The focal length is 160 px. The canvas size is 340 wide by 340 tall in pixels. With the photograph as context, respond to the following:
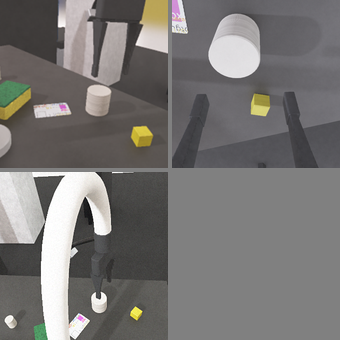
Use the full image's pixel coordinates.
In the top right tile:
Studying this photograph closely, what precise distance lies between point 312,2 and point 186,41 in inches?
6.91

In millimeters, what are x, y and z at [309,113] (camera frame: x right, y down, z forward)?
(115, 64, 353)

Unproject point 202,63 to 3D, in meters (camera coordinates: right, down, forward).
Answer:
(-0.087, -0.034, 0.258)

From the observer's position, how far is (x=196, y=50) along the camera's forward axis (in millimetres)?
242

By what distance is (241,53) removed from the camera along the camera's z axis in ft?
0.58

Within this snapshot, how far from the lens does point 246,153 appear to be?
8.921 feet

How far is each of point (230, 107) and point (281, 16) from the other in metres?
0.21

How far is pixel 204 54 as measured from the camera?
0.810ft

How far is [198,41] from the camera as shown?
23.1 cm

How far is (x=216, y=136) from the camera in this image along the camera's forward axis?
428 millimetres

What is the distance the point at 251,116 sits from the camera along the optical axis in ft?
1.19

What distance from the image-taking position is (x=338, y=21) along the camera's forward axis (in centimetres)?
21.2

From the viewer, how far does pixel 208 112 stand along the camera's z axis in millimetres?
353

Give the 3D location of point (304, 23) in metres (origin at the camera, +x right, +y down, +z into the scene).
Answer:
(0.063, -0.080, 0.213)
